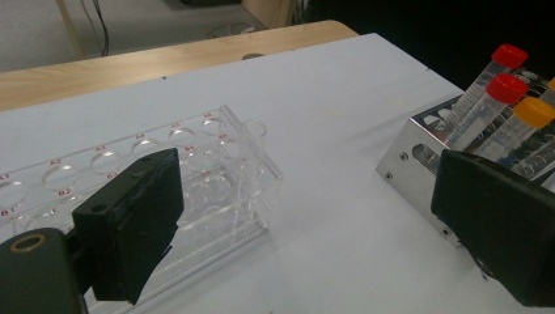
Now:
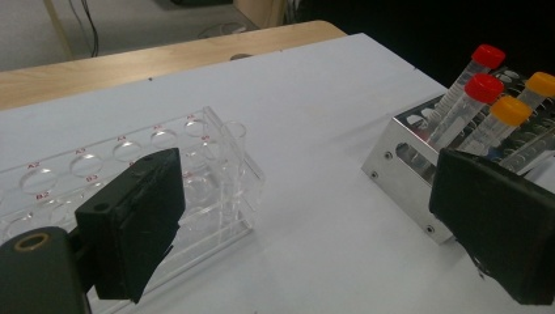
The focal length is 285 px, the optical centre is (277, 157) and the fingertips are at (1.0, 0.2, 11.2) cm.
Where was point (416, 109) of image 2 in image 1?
[433, 109]
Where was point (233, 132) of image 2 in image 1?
[252, 131]
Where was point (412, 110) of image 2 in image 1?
[429, 111]
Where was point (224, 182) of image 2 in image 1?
[242, 181]
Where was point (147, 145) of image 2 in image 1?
[165, 143]
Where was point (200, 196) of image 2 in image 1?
[218, 195]
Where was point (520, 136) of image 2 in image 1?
[540, 138]
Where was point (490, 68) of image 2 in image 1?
[511, 68]
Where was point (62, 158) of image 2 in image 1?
[82, 156]
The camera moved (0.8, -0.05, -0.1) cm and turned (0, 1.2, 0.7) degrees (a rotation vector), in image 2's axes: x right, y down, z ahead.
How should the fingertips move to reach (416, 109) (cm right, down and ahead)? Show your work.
Match in image 1: (433, 109)
Lens distortion: small
Corrected for the turn = (433, 109) rotated by (0, -1.2, -0.7) degrees = (425, 108)
Shift in x = 425 - 416 = 9 px, too small to triangulate
Depth ≈ 26.6 cm
Right of the camera = (x - centre x) × depth / focal length = (416 - 277) × 26.6 / 285 = 13.0 cm
Down from the camera = (y - centre y) × depth / focal length = (109 - 157) × 26.6 / 285 = -4.5 cm
Offset = (right, down, depth) - fingertips = (13.0, -4.5, 26.6) - (1.0, 0.2, 11.2) = (12.0, -4.7, 15.4) cm
Between the fingers? no
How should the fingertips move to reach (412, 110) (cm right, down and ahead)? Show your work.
Match in image 1: (429, 111)
Lens distortion: small
Corrected for the turn = (429, 111) rotated by (0, -1.2, -0.7) degrees = (421, 110)
Shift in x = 421 - 412 = 9 px, too small to triangulate
Depth ≈ 26.4 cm
Right of the camera = (x - centre x) × depth / focal length = (412 - 277) × 26.4 / 285 = 12.5 cm
Down from the camera = (y - centre y) × depth / focal length = (110 - 157) × 26.4 / 285 = -4.4 cm
Offset = (right, down, depth) - fingertips = (12.5, -4.4, 26.4) - (1.0, 0.2, 11.2) = (11.5, -4.6, 15.2) cm
Between the fingers? no
